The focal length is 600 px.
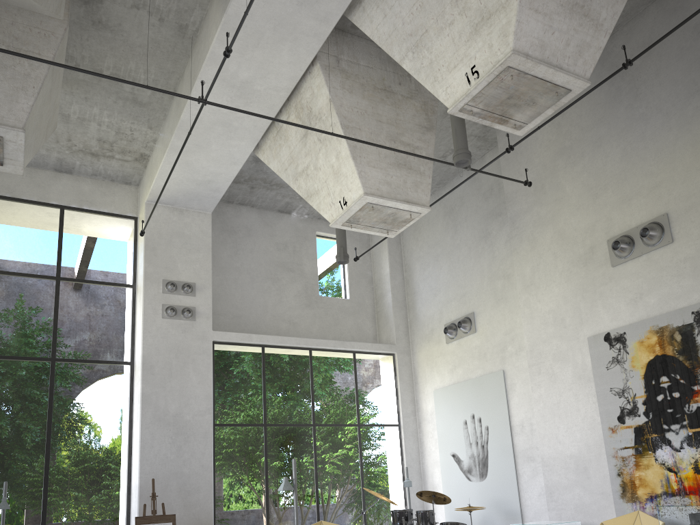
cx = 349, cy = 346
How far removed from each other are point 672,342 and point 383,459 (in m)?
27.0

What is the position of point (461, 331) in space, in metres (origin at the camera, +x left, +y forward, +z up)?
(-2.45, 13.24, 0.33)

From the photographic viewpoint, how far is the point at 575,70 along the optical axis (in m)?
6.64

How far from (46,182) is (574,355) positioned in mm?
10913

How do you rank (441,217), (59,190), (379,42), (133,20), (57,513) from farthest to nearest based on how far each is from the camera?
1. (57,513)
2. (441,217)
3. (59,190)
4. (133,20)
5. (379,42)

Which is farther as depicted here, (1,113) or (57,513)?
(57,513)

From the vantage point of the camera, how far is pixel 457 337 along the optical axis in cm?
1333

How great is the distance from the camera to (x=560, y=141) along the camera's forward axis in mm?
10511

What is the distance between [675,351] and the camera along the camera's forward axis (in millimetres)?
8391

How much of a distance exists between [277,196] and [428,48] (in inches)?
297

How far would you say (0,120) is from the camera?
6.70 m

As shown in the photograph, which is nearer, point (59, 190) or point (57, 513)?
point (59, 190)

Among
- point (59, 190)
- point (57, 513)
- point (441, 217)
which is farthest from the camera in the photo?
point (57, 513)

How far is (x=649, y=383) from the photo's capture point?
872 centimetres

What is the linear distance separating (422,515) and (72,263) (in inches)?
2226

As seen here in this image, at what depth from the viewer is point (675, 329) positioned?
8.42 metres

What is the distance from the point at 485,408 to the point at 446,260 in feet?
12.0

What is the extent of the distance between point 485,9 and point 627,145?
413cm

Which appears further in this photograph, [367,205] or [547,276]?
[547,276]

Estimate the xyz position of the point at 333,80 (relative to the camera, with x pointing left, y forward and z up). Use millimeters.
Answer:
(239, 8934, 3954)

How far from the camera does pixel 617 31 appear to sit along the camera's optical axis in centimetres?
961

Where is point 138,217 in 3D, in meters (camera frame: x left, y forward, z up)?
(4.65, 13.19, 2.83)

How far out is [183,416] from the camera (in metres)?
11.8
